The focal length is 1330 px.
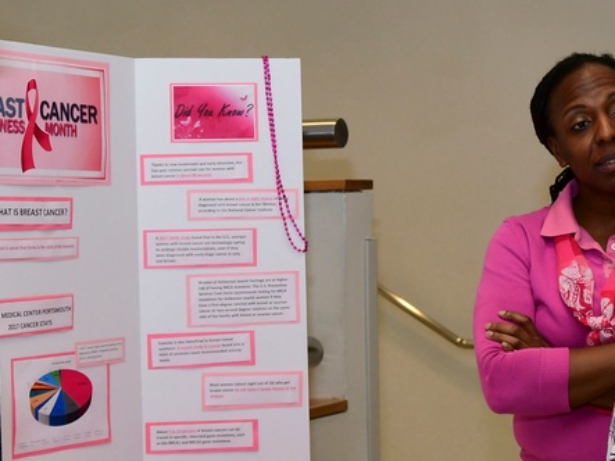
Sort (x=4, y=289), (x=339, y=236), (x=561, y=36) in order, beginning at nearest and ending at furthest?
(x=4, y=289), (x=339, y=236), (x=561, y=36)

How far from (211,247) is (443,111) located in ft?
6.03

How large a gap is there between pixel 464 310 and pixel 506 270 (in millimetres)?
1641

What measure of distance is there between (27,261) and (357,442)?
107 cm

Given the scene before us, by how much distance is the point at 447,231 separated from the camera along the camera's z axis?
446 cm

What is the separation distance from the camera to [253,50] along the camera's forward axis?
4.74m

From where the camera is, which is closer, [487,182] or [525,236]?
[525,236]

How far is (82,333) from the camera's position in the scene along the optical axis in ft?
8.62

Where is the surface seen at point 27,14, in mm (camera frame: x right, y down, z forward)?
(-1096, -843, 5167)

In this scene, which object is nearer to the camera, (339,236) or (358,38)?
(339,236)

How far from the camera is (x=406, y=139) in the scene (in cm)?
452

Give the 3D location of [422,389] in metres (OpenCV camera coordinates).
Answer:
(0.39, 0.54, 4.53)

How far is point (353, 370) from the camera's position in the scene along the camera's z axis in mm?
3201

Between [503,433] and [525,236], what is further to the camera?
[503,433]

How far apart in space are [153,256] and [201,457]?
0.43m

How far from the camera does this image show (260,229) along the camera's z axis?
2.81 metres

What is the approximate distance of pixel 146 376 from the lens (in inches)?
109

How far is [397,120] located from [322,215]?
146 centimetres

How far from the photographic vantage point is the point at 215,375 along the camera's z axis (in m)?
2.80

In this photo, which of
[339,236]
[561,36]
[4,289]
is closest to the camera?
[4,289]

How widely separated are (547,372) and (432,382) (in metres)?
1.94

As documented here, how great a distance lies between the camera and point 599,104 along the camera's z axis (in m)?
2.87

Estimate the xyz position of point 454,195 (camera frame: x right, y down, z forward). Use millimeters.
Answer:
(490, -118, 4443)
